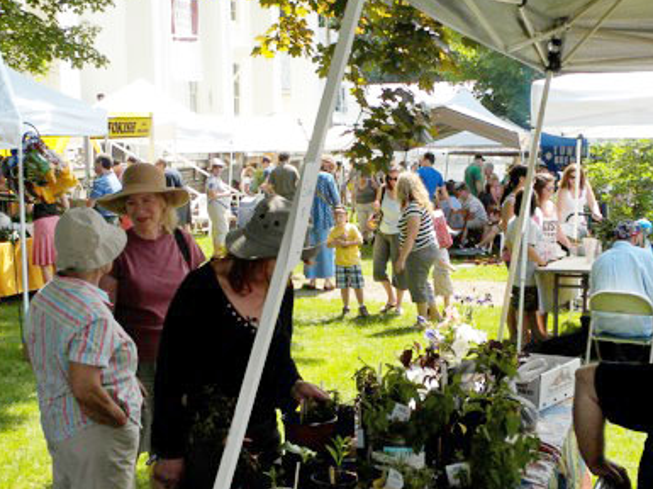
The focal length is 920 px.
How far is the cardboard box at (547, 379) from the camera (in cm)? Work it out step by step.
Edges: (515, 381), (574, 381)
True size ≈ 26.0 cm
Apparent size = 574 − 515 = 59 px
Depth = focal length × true size / apparent size = 920 × 26.0 / 59 = 405.4 cm
